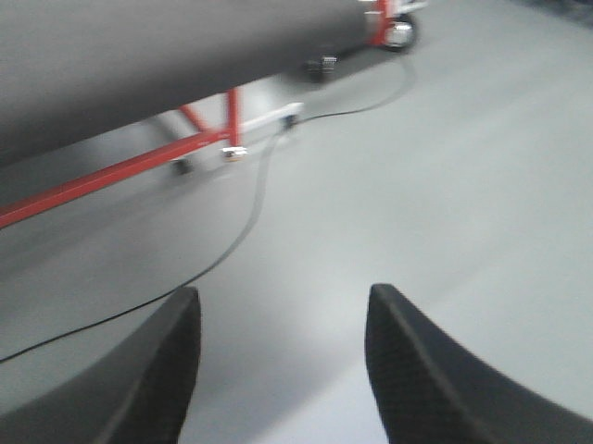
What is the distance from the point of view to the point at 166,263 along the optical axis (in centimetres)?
141.3

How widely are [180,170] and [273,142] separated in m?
0.38

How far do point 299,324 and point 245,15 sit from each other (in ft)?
2.62

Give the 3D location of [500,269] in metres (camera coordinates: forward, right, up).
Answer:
(1.382, 0.648, -0.205)

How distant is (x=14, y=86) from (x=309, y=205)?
1026 mm

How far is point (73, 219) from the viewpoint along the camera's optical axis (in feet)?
5.06

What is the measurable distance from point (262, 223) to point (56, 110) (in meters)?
0.92

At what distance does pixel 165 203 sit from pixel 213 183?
0.18m

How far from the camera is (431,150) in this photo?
70.38 inches

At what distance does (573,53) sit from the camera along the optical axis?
234.6 cm

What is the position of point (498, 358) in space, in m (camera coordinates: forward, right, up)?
(1.182, 0.549, -0.403)

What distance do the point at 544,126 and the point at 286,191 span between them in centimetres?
112.8

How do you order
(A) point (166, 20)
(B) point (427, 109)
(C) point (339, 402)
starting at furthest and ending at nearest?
(B) point (427, 109)
(C) point (339, 402)
(A) point (166, 20)

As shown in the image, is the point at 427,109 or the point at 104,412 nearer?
the point at 104,412

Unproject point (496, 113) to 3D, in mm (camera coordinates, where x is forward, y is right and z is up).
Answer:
(1961, 900, 376)

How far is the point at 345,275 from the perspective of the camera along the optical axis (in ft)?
4.48

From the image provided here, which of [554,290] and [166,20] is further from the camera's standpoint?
[554,290]

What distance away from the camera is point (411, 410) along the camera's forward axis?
9.5cm

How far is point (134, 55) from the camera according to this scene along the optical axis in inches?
29.95

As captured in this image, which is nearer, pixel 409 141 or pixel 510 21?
pixel 409 141

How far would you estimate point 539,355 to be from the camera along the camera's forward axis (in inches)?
46.90

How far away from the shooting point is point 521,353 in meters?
1.19

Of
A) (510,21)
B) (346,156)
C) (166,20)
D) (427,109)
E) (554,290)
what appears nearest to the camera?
(166,20)
